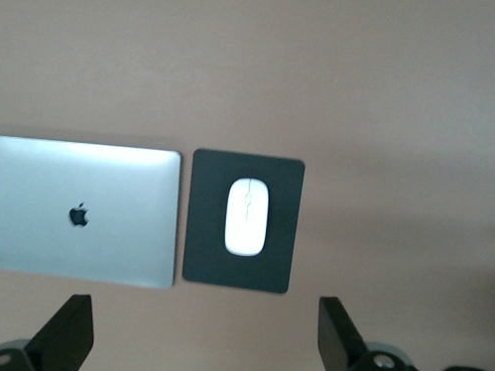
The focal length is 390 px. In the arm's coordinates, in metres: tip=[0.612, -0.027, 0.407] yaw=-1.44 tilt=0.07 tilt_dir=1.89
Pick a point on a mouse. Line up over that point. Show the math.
Mouse: at (247, 206)
Where the gripper would land: (240, 186)
Error right in the picture ~ 0.009 m
Error up in the picture ~ -0.028 m
Picture right, in the arm's axes = (cos(yaw), sin(yaw)) = (cos(-1.44), sin(-1.44)) = (0.130, -0.991)
Picture up, in the arm's axes = (-sin(yaw), cos(yaw)) = (0.991, 0.130)
Move = error right * picture right + error up * picture up = 0.009 * (0.130, -0.991) + (-0.028) * (0.991, 0.130) = (-0.027, -0.013) m
Target = tip + move = (0.612, -0.027) + (-0.027, -0.013) = (0.585, -0.040) m
Distance to move = sqrt((-0.027)**2 + (-0.013)**2) = 0.030 m
Lined up to begin with (within 0.02 m)? 0.030 >= 0.02, so no
